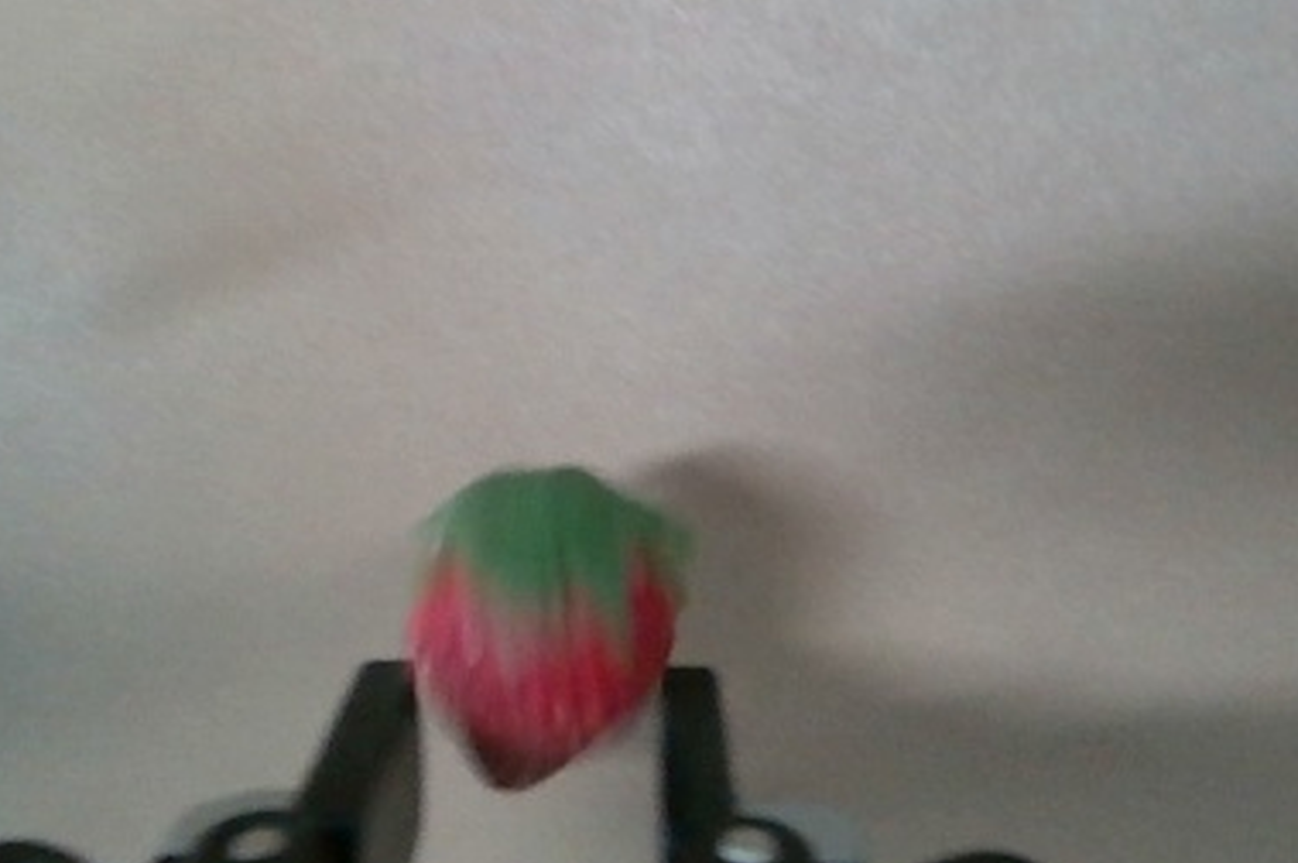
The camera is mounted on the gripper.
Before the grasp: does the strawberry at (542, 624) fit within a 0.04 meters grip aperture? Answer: Yes
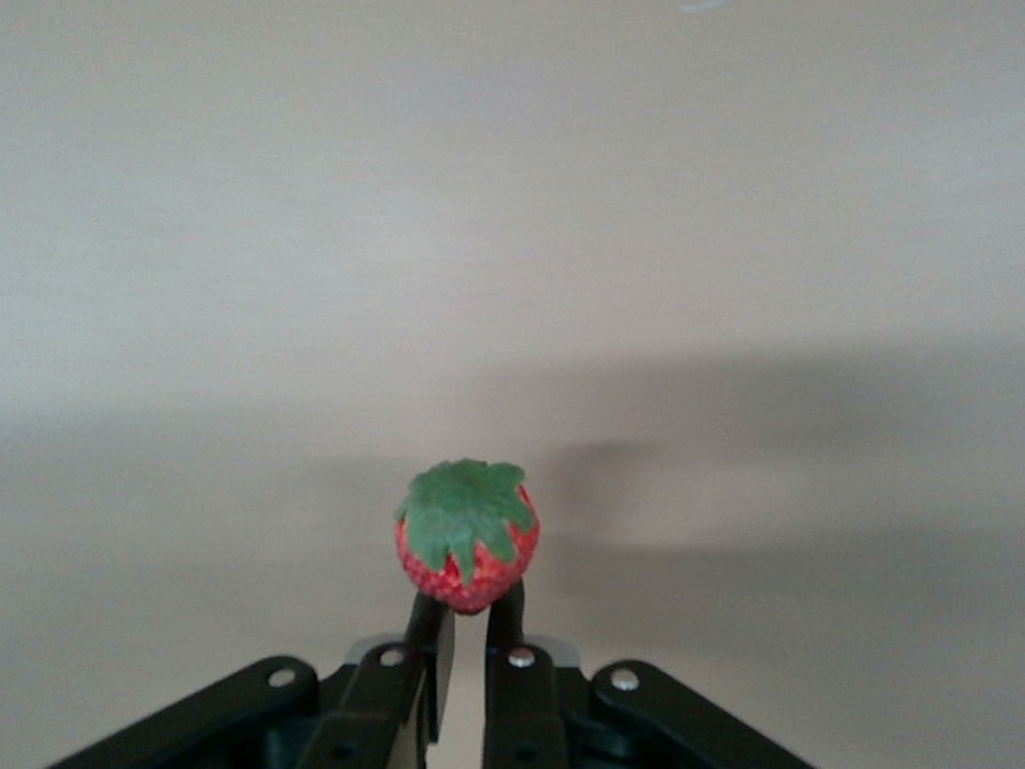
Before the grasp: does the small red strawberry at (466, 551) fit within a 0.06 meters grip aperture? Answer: Yes
